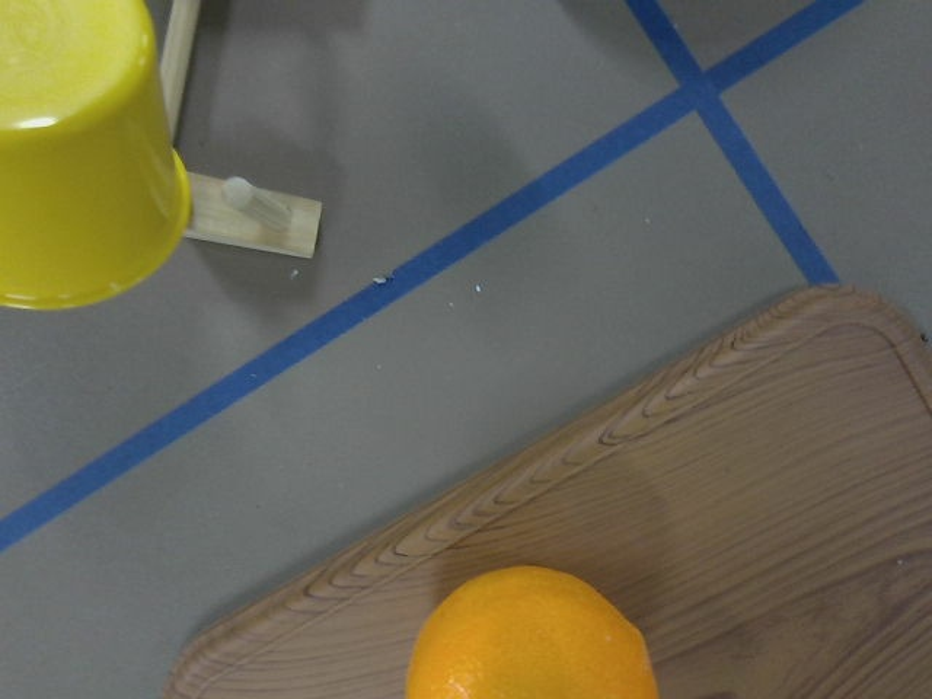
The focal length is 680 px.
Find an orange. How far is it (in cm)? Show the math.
Pixel: (522, 632)
Opposite edges: (420, 632), (640, 632)
Size in pixels = 640 − 420 = 220 px
Actual size ≈ 6.6 cm
Depth = focal length × actual size ÷ size in pixels = 680 × 6.6 ÷ 220 = 20.4 cm
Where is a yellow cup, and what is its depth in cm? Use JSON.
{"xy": [95, 192], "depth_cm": 16.0}
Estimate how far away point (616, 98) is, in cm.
24.8
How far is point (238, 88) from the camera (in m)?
0.247
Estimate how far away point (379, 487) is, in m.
0.247
